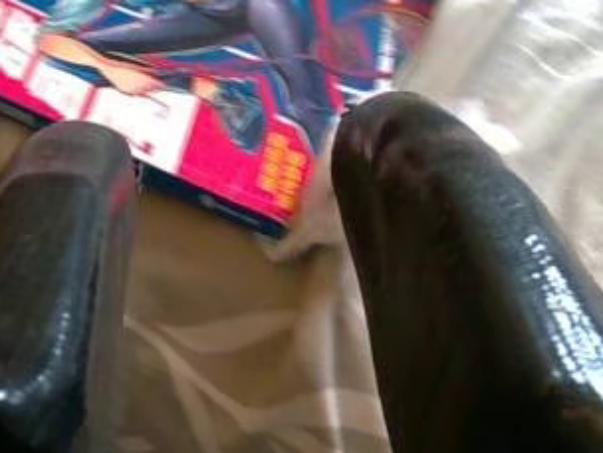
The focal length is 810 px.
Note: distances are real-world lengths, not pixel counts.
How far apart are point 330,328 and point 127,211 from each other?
202 millimetres

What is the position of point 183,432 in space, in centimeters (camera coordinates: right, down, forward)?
(-4.7, 8.1, 30.3)

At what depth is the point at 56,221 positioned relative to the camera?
0.223 feet

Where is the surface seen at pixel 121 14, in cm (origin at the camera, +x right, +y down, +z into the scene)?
(-8.1, -9.3, 34.7)

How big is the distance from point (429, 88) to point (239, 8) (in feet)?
0.298

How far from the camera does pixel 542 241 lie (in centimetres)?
6.7

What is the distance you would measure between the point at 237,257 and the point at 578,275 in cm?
23.1

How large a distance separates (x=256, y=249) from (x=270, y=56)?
8.9 cm

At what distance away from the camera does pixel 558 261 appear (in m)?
0.066

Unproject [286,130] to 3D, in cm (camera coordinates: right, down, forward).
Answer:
(-0.7, -3.7, 30.9)

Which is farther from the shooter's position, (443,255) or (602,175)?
(602,175)

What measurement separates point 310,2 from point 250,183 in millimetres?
102

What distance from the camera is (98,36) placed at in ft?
1.110

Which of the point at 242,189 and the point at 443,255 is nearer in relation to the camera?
the point at 443,255

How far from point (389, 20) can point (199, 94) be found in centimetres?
8.9

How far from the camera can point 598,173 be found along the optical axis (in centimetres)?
32.2

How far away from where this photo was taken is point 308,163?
11.81 inches

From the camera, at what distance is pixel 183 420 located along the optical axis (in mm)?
300

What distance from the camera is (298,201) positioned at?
0.290 meters

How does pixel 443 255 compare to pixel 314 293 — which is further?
pixel 314 293

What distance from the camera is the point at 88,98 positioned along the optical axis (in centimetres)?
31.7
